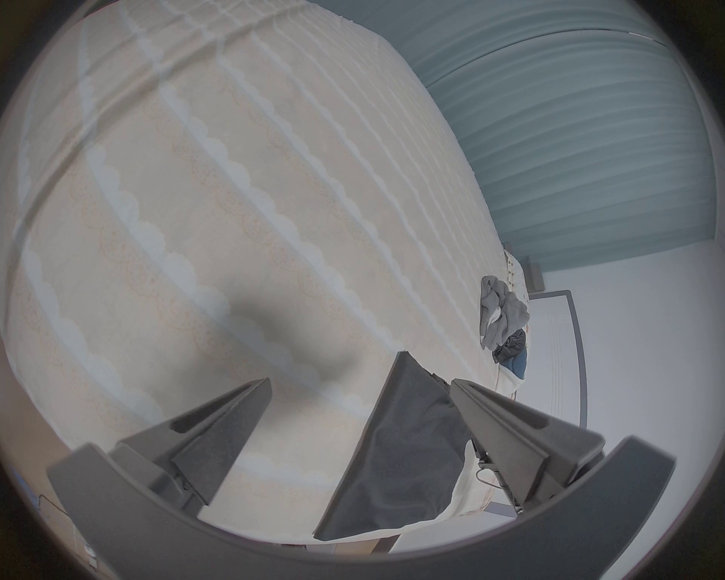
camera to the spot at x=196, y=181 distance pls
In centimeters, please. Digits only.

9.7

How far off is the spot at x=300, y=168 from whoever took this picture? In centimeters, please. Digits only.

15.7

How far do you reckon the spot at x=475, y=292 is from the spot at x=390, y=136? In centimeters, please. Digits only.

41.2

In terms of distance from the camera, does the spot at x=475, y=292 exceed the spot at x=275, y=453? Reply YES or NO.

YES

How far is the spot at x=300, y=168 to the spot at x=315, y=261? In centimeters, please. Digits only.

8.9

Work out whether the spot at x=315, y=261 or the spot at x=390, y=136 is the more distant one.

spot at x=390, y=136

